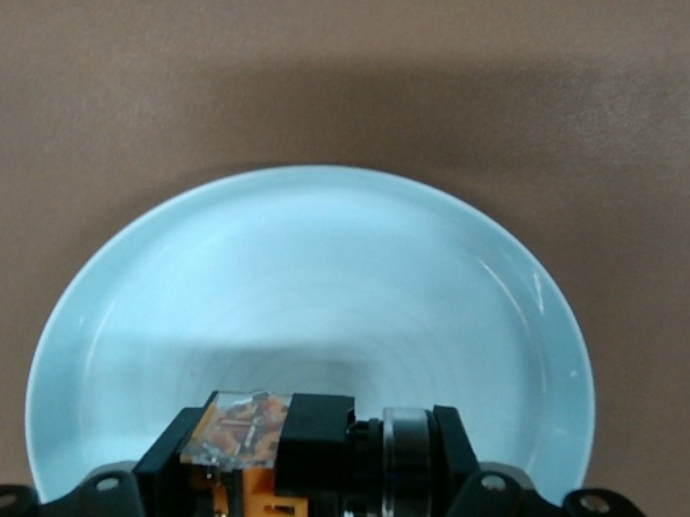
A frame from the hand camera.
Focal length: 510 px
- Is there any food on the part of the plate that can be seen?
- No, it looks empty
- Estimate how far from the lens the spot seen at 299,459 is. (in mm) Answer in JSON.
- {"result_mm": 126}
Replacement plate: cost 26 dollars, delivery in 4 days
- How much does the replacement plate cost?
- The replacement plate costs 26 dollars.
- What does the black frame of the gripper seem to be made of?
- Plastic or metal
- Does the spot at pixel 44,229 fall at a range of less than 220 millimeters from the camera? Answer in JSON.
- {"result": true}
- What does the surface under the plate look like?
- A plain brown surface
